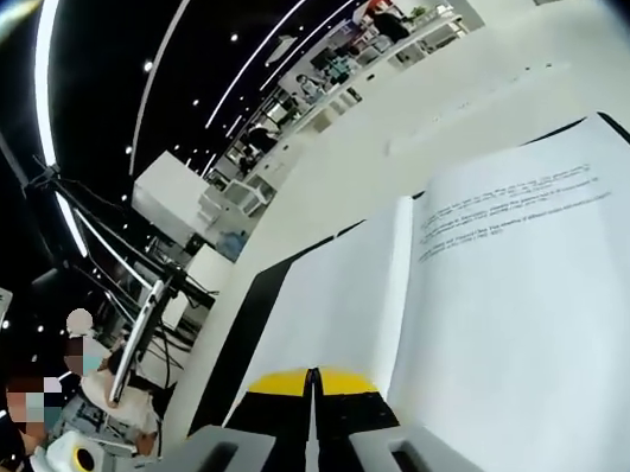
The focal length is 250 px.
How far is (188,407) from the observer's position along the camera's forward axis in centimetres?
28.7

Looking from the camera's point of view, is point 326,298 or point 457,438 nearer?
point 457,438

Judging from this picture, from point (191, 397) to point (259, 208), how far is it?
2.98 meters

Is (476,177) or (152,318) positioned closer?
(476,177)

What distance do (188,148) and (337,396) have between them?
560.3 centimetres

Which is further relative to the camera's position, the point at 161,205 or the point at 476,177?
the point at 161,205

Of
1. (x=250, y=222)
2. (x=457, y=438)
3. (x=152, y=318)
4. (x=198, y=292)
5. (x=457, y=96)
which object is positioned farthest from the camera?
(x=250, y=222)

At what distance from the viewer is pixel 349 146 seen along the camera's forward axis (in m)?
0.50

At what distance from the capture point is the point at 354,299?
0.18m

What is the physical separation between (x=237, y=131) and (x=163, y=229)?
105.62 inches

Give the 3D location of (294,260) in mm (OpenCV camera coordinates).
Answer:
(-27, 32, 332)

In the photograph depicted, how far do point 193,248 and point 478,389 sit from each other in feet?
15.64

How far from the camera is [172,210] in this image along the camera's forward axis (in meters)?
3.75

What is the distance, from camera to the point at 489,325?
8.7 centimetres

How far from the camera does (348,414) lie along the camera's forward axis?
6.3cm

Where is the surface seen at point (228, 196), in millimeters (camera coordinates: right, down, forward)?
(-1166, -556, 3238)

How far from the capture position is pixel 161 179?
3.83m

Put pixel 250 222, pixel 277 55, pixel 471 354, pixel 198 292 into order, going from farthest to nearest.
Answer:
1. pixel 277 55
2. pixel 250 222
3. pixel 198 292
4. pixel 471 354

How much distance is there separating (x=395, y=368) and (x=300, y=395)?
0.06 metres

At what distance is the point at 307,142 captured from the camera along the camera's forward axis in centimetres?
247.0

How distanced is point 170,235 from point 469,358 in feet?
16.67

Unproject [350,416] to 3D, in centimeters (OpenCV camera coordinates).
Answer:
(1.2, 5.5, 6.2)

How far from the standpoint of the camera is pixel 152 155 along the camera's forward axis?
3.83 m
